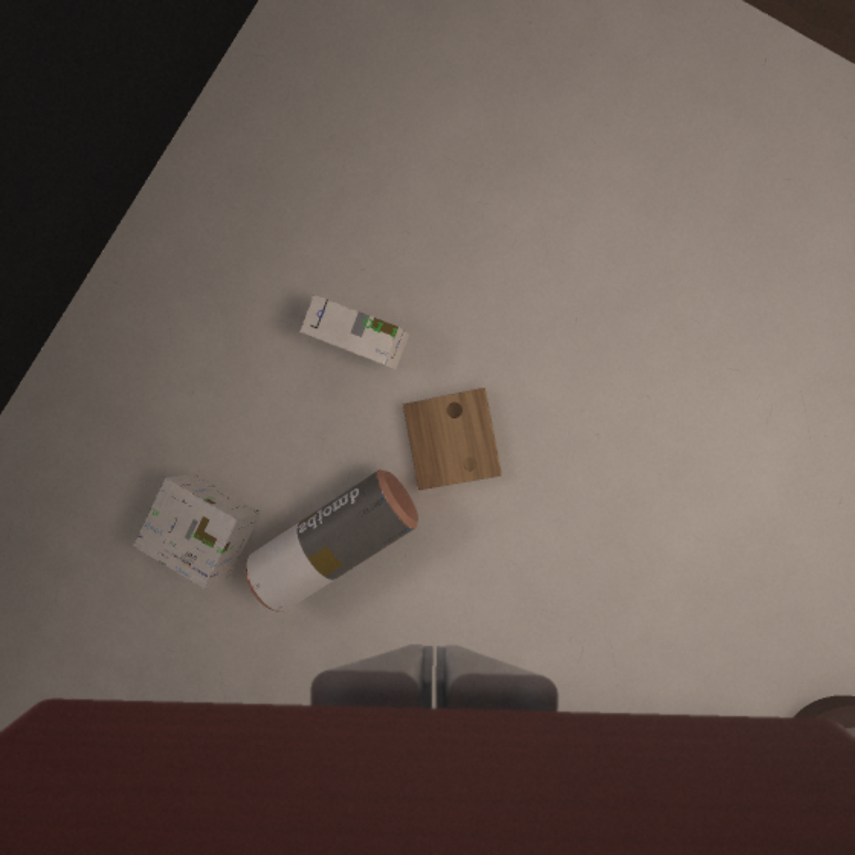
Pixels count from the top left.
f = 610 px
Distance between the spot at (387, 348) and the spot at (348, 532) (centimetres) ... 13.8
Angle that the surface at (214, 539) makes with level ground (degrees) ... 0
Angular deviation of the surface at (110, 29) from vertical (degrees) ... 0
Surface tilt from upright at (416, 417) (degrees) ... 90
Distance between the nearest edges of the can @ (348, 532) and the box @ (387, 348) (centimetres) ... 8.0
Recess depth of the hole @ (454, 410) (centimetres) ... 0.8
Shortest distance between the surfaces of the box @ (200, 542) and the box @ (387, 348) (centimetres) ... 15.2
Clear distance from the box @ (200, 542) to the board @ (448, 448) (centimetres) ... 13.9
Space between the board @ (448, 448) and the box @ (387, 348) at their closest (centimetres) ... 2.9
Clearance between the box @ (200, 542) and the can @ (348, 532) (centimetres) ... 1.7
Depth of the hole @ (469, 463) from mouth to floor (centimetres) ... 0.3
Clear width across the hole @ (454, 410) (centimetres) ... 1.3
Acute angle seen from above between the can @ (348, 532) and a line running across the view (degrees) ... 33
